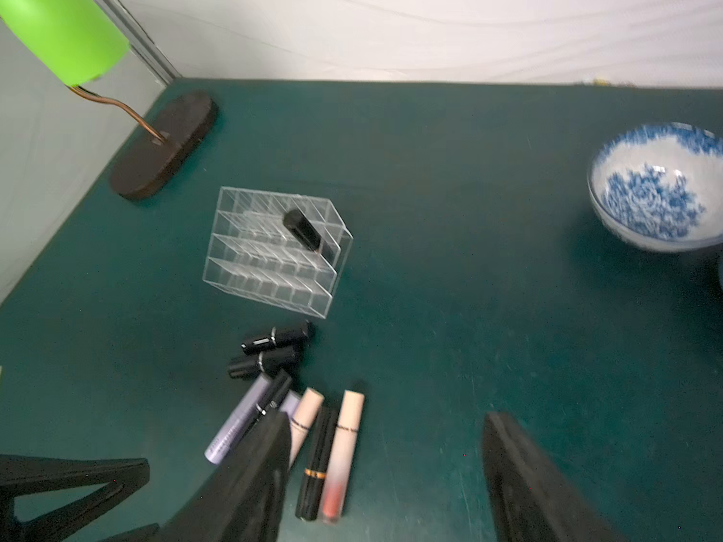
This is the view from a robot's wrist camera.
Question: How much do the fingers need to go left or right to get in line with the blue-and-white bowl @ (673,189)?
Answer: 10.8 inches to the right, roughly.

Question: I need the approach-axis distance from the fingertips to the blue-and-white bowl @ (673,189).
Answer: The blue-and-white bowl @ (673,189): 9.2 inches.

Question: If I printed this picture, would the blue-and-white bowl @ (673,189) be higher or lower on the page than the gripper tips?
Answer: In the picture, the blue-and-white bowl @ (673,189) appears higher than the gripper tips.

